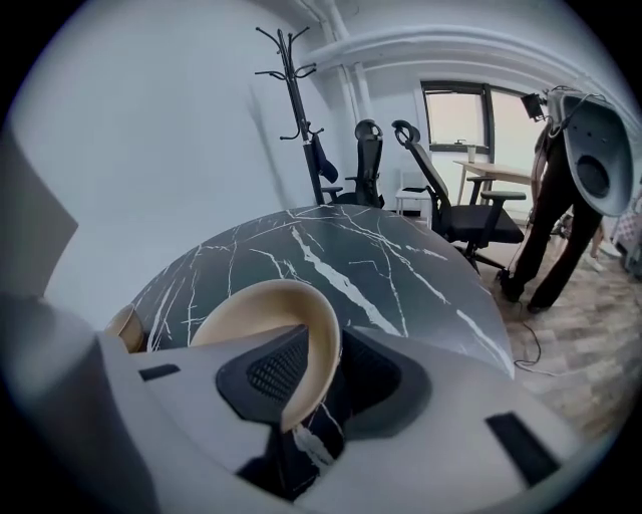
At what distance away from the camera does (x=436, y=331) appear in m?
0.10

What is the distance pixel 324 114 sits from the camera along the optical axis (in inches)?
54.05

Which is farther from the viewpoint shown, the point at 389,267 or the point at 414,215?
the point at 414,215

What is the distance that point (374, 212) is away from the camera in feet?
1.16

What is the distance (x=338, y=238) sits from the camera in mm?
283

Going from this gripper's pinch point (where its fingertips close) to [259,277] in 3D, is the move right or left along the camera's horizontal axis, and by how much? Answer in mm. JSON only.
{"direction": "left", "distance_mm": 100}

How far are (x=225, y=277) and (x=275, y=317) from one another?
18.4cm

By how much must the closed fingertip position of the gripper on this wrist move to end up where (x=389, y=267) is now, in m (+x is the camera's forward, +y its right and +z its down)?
(0.081, 0.090, -0.034)

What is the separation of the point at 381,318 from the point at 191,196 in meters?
0.84

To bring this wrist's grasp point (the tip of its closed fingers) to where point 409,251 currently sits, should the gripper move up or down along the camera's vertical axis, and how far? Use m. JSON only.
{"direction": "up", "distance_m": 0.055}

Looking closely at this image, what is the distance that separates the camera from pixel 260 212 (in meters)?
0.90

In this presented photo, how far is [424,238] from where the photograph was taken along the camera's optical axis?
22.2 cm

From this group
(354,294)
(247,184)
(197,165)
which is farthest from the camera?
(247,184)

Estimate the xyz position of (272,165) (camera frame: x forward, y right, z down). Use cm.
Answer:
(92.7, -37.2, -61.1)

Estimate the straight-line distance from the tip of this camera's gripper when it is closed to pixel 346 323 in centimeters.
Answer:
4.3

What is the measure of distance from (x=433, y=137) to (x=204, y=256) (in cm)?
250.3

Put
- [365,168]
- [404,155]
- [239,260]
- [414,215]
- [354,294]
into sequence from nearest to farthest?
[354,294], [239,260], [365,168], [404,155], [414,215]

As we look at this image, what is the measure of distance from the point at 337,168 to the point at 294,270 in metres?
1.84

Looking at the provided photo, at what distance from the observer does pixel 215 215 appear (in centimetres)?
64.9

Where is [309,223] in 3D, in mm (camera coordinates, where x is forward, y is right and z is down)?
(386, -43, -78)

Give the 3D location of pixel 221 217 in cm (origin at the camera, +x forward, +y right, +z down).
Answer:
(68.1, -54.4, -18.6)

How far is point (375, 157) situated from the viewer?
1176 millimetres

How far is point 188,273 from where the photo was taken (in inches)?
11.97

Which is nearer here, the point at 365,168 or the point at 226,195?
the point at 226,195

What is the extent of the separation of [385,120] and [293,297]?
7.087ft

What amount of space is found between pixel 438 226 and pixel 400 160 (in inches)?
46.66

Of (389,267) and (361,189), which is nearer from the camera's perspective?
(389,267)
